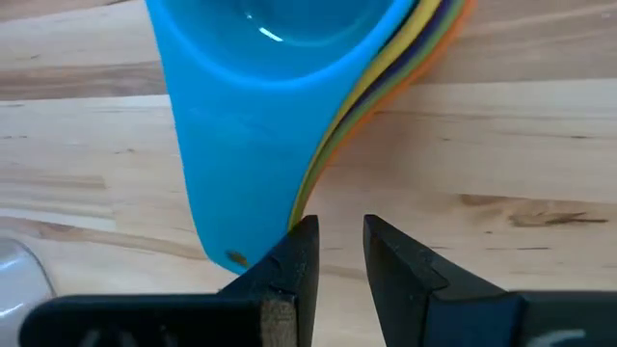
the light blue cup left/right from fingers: 2.8 cm to the left.
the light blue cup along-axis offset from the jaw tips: 2.6 cm.
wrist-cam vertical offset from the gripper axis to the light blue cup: 5.6 cm up.
